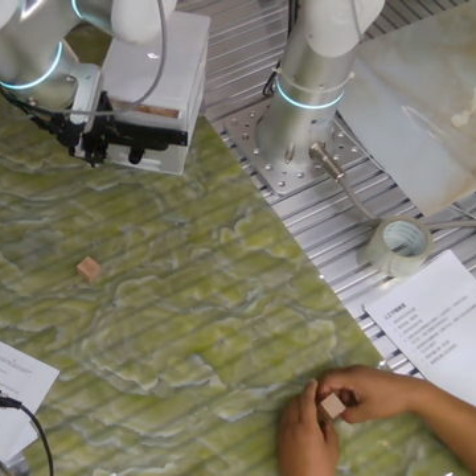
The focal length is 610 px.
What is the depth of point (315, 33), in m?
0.97
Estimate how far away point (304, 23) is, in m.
0.97
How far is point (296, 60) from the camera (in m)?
1.04
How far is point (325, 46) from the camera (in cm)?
99.1
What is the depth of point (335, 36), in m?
0.97
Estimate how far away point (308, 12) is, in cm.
93.8
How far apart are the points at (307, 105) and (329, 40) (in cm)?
15.2
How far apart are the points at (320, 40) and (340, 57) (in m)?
0.06
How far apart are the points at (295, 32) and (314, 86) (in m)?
0.10
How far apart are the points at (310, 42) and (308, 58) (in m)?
0.03
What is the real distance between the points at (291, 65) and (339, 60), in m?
0.08
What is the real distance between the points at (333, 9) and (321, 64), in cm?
11.5
